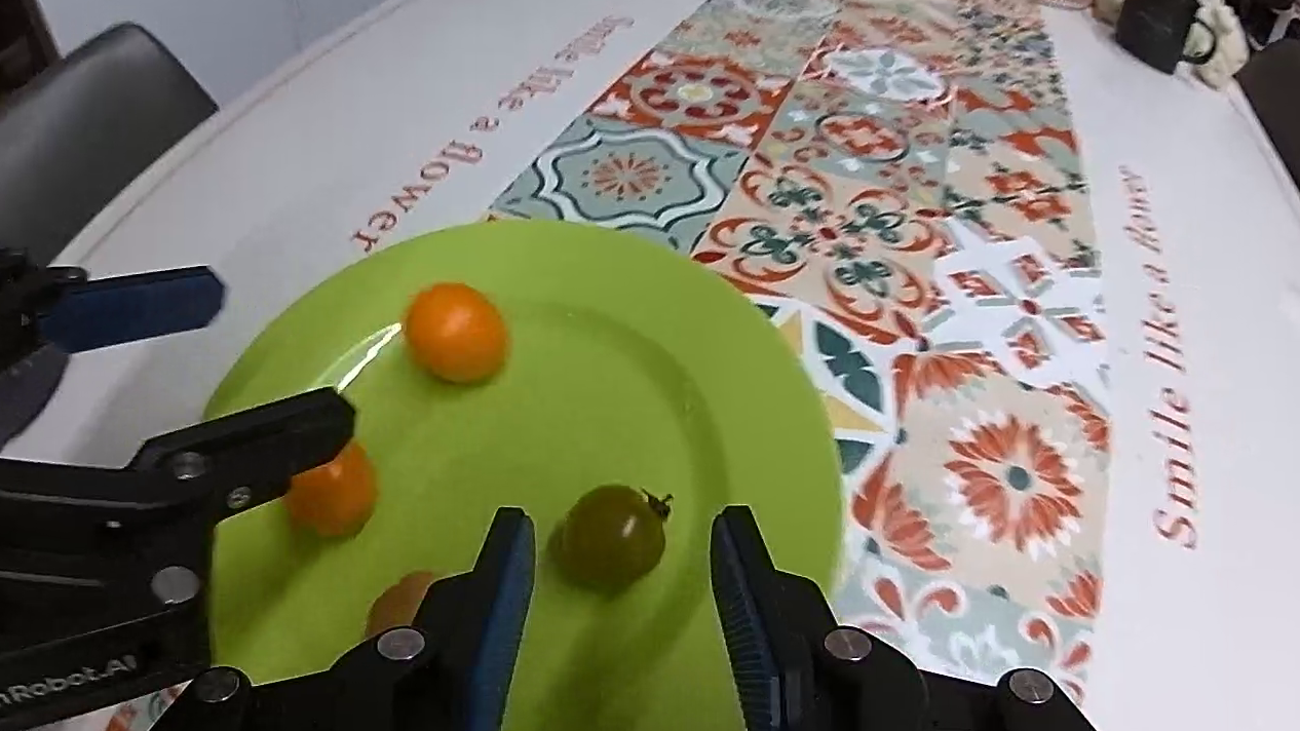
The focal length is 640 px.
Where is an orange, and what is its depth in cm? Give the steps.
Pixel: (456, 331)
Endpoints: (412, 303), (502, 364)
Apparent size = sqrt((502 - 412)^2 + (364 - 303)^2) = 109 px
Real size: about 3.7 cm
Depth = focal length * real size / apparent size = 640 * 3.7 / 109 = 21.7 cm
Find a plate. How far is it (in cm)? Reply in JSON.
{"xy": [644, 373], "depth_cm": 21.7}
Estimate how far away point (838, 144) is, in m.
0.310
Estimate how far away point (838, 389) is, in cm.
21.8
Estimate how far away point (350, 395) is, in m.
0.218
